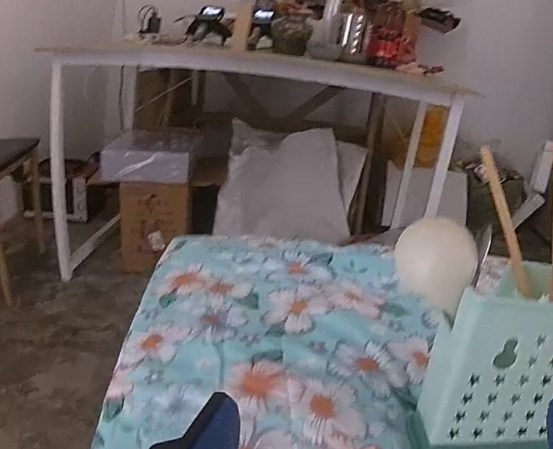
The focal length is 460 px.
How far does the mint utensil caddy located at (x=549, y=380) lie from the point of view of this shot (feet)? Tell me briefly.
About 0.9 ft.
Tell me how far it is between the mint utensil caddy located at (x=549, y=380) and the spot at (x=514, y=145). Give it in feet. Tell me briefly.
Around 7.7 ft.
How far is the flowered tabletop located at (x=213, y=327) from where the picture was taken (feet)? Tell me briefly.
Roughly 1.4 ft.
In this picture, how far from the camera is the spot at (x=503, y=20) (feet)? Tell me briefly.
Looks like 6.8 ft.
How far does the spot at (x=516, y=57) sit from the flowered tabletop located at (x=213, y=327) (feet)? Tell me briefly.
Straight line: 7.8 ft.
